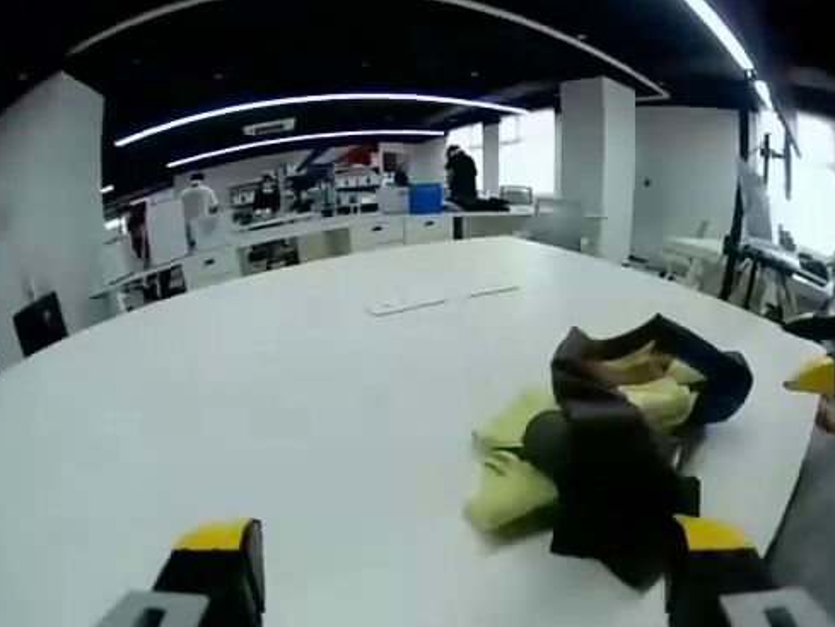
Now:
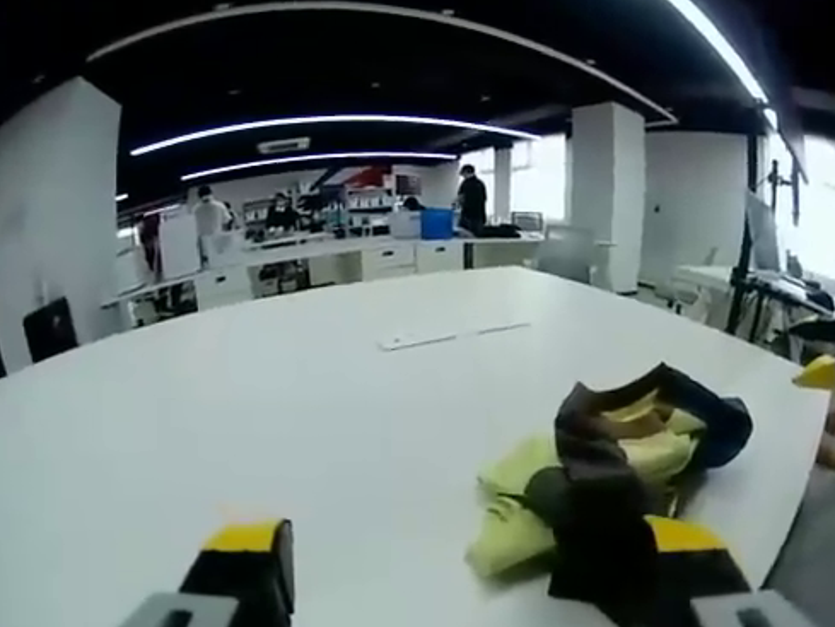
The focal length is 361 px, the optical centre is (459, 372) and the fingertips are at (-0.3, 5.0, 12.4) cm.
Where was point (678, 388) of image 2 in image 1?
[676, 339]
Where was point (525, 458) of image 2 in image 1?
[520, 408]
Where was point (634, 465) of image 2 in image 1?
[636, 408]
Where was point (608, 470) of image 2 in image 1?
[610, 410]
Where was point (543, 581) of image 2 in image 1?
[545, 537]
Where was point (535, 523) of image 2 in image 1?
[534, 475]
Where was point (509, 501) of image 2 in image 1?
[506, 454]
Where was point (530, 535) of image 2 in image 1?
[529, 488]
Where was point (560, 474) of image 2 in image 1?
[559, 416]
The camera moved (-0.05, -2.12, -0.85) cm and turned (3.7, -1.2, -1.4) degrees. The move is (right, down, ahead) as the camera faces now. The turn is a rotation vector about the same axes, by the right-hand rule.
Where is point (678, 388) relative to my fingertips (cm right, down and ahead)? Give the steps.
In image 1: (676, 339)
Lens distortion: too large to triangulate
Depth by eye ≈ 28.8 cm
Right of the camera ≈ 20.2 cm
Down from the camera ≈ 1.5 cm
From the fingertips = (right, down, depth) − fingertips = (20.2, 1.5, 28.8) − (-0.3, 5.0, 12.4) = (20.5, -3.5, 16.4) cm
If I closed now, would that point be between the fingertips? no
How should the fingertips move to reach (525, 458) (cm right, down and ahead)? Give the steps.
In image 1: (520, 408)
Lens distortion: too large to triangulate
Depth by eye ≈ 30.4 cm
Right of the camera ≈ 5.7 cm
Down from the camera ≈ 7.5 cm
From the fingertips = (right, down, depth) − fingertips = (5.7, 7.5, 30.4) − (-0.3, 5.0, 12.4) = (6.0, 2.5, 18.0) cm
If I closed now, would that point be between the fingertips? no
